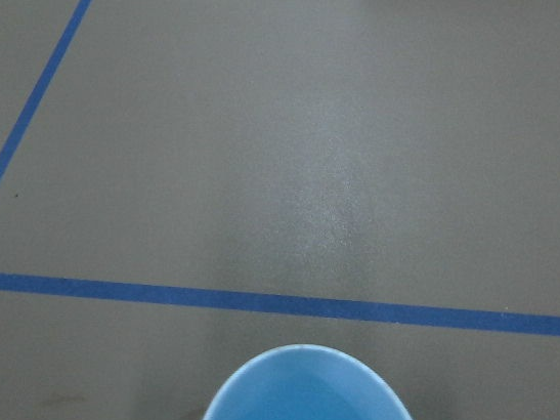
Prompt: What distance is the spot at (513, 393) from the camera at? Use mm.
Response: 224 mm

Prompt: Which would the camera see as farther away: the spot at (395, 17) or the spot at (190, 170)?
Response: the spot at (395, 17)

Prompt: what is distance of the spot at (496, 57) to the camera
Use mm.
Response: 336 mm

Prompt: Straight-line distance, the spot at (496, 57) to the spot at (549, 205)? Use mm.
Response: 121 mm

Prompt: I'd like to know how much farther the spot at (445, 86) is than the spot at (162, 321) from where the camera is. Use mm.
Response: 78 mm

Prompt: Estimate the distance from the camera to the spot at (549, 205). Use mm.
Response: 275 mm

